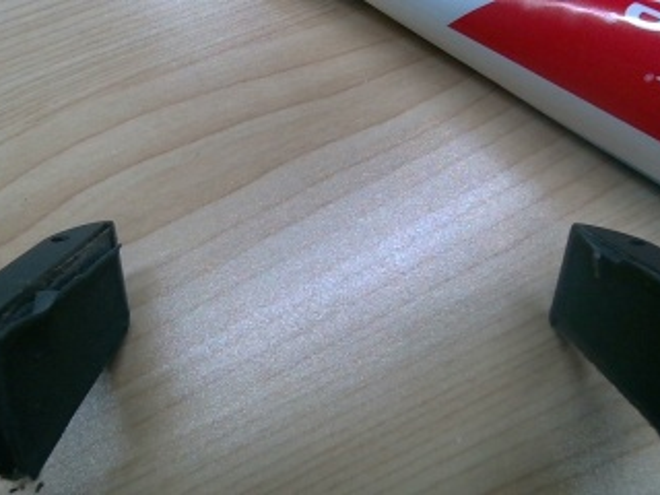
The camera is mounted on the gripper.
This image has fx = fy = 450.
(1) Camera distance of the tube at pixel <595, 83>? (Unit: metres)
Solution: It's 0.104 metres away.
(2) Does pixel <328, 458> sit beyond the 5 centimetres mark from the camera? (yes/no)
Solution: yes
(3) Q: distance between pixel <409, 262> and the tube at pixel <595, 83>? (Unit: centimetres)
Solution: That's roughly 5.9 centimetres.
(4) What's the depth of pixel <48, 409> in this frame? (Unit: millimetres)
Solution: About 64 millimetres.
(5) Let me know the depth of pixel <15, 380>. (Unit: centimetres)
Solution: The depth is 5.7 centimetres.
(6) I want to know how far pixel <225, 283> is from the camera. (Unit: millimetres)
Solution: Roughly 102 millimetres from the viewpoint.
